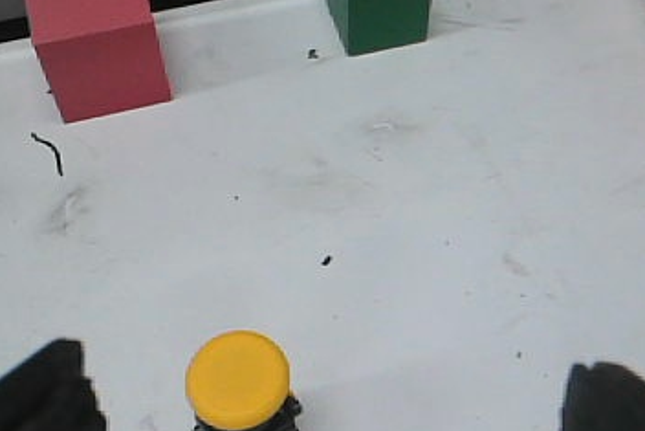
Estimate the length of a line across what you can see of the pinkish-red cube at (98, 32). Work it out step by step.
True size ≈ 5.8 cm
Edges: (35, 47), (153, 19)
Size in the image = sqrt((153 - 35)^2 + (47 - 19)^2) = 121 px
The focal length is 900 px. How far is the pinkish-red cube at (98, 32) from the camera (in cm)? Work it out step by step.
Distance = focal length * true size / size in the image = 900 * 5.8 / 121 = 43.1 cm
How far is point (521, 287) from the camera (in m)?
0.432
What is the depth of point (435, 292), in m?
0.429
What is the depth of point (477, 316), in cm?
42.3
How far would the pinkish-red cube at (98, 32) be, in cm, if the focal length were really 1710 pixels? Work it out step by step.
Distance = focal length * true size / size in the image = 1710 * 5.8 / 121 = 82.0 cm
